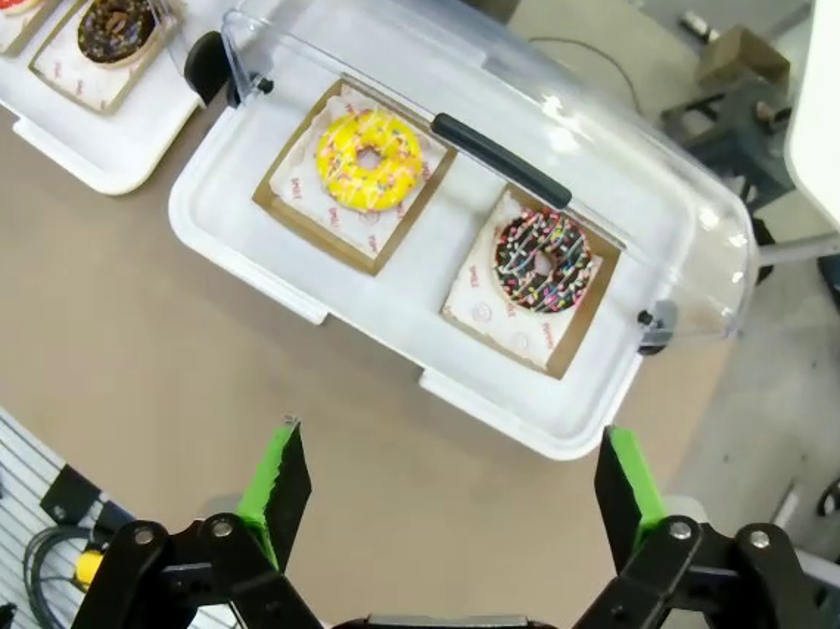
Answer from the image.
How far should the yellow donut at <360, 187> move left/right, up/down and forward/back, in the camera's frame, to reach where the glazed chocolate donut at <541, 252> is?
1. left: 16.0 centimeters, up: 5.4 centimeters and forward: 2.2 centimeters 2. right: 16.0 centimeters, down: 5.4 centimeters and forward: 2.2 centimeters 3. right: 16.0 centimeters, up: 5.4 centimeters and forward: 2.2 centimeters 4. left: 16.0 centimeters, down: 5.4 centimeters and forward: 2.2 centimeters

2

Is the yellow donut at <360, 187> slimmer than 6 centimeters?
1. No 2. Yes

1

